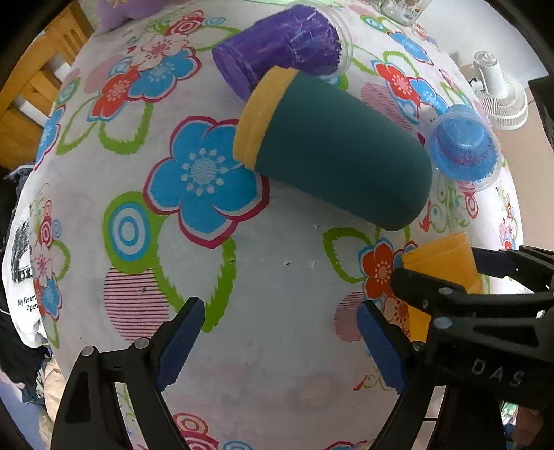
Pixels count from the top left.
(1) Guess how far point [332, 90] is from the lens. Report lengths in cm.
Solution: roughly 8.6 centimetres
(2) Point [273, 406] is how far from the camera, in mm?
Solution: roughly 126 millimetres
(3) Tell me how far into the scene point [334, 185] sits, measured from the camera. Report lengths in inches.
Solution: roughly 4.0 inches
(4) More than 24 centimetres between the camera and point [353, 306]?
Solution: no
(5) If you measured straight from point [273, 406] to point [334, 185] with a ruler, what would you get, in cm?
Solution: roughly 15.9 centimetres
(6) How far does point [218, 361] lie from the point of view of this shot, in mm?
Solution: roughly 124 millimetres
